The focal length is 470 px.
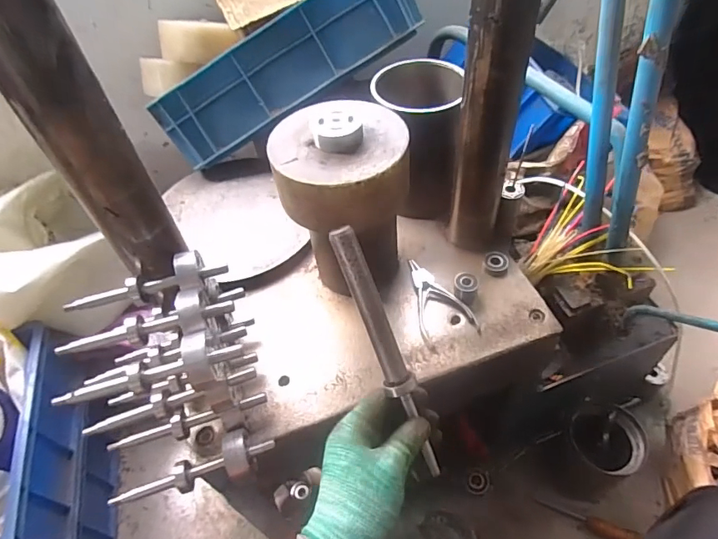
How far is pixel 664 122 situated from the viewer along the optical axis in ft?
3.996

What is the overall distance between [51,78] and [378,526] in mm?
412

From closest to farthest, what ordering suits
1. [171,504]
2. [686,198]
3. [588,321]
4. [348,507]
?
[348,507] → [588,321] → [171,504] → [686,198]

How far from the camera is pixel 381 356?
416 mm

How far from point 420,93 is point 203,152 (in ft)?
1.158

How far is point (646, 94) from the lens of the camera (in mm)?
503

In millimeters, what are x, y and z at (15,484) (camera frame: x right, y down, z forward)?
(-478, 300, 675)

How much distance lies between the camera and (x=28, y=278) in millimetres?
850

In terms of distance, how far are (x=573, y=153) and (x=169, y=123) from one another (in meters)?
0.648

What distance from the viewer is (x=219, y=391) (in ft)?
1.507

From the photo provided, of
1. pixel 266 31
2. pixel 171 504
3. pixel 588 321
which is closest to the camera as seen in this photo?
pixel 266 31

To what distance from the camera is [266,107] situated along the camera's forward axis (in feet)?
2.387

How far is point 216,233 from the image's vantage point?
69.7cm

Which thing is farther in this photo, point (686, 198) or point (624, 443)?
point (686, 198)

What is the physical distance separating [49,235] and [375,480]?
35.07 inches

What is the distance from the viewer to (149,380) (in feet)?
1.395

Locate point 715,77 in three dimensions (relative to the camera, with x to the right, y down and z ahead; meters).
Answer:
(0.971, -0.523, 1.228)

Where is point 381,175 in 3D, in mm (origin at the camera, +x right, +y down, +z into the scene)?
(23, -92, 458)

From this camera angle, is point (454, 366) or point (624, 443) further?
point (624, 443)

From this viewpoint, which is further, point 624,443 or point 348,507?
point 624,443

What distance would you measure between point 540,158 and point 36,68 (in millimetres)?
773

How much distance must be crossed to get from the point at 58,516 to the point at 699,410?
3.489 feet

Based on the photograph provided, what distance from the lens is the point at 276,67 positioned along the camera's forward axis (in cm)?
71.7
